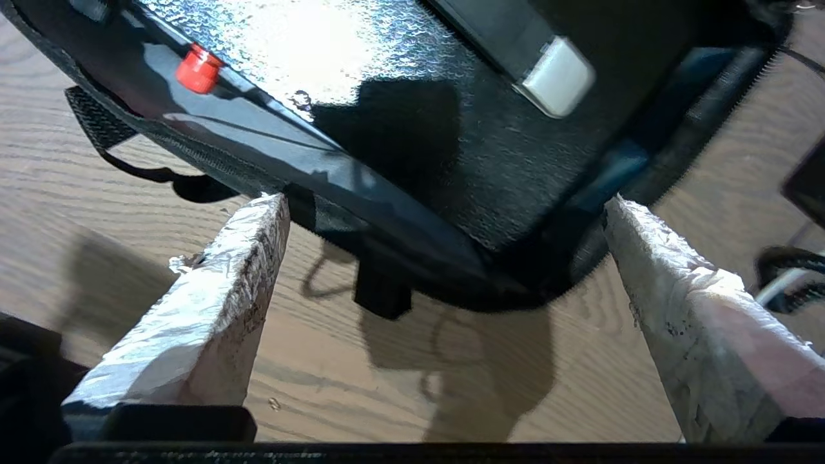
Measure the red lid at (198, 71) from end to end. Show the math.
Actual size ≈ 1.7 cm
Endpoints: (188, 88), (210, 54)
Apparent size = sqrt((210 - 188)^2 + (88 - 54)^2) = 40 px
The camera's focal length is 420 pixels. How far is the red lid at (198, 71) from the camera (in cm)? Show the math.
Depth = focal length * actual size / apparent size = 420 * 1.7 / 40 = 17.9 cm
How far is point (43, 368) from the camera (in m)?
0.345
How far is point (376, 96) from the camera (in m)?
0.181
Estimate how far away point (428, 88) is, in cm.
18.3
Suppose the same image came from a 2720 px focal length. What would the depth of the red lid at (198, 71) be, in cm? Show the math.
Depth = focal length * actual size / apparent size = 2720 * 1.7 / 40 = 115.6 cm
